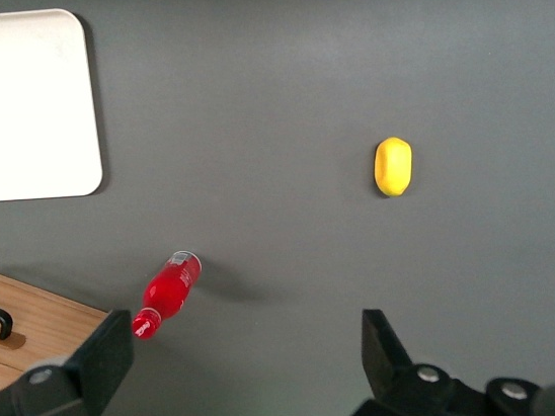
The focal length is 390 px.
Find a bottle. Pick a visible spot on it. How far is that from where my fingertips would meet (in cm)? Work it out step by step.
Where the fingertips would meet: at (242, 317), depth ≈ 15.5 cm
Bottle: at (166, 292), depth ≈ 49.2 cm
Forward = object depth − fingertip depth = 49.2 − 15.5 = 33.7 cm
Right of the fingertips ≈ -11.7 cm
Down from the fingertips ≈ 8.4 cm
Straight-line distance = √(forward² + right² + down²) = √(33.7² + (-11.7)² + 8.4²) = 36.6 cm
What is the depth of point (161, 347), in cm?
62.7
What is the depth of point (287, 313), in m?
0.618
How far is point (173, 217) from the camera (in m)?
0.597
